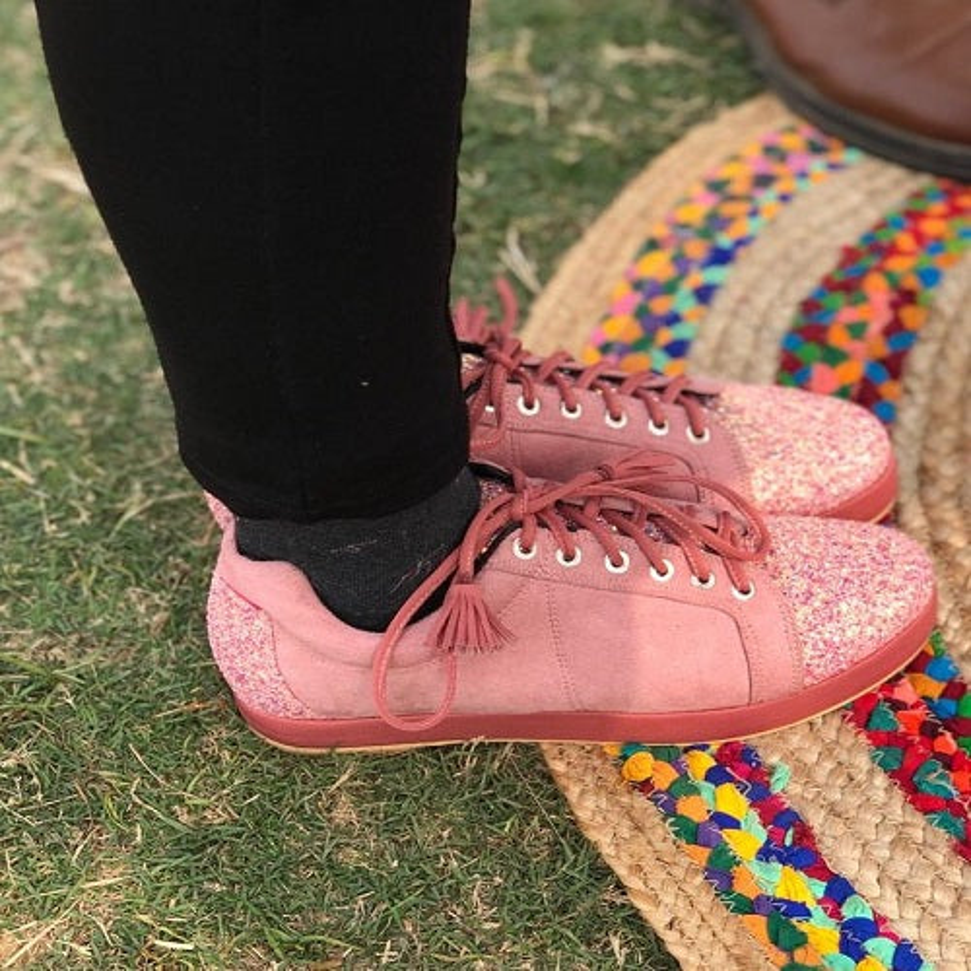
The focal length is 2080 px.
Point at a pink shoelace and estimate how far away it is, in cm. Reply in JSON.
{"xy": [560, 519], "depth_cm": 74.1}
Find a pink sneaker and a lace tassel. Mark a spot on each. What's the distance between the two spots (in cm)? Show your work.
Pink sneaker: pixel (581, 624), depth ~ 73.6 cm
Lace tassel: pixel (467, 622), depth ~ 71.2 cm
Offset in the image plane ~ 4.0 cm
Depth offset = 73.6 - 71.2 = 2.4 cm
Straight-line distance = sqrt(offset in the image plane**2 + depth offset**2) = sqrt(4.0**2 + 2.4**2) = 4.7 cm
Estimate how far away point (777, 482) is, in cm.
81.6
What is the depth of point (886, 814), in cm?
74.9
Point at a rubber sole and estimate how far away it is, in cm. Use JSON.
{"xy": [599, 721], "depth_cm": 75.1}
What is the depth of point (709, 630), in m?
0.744
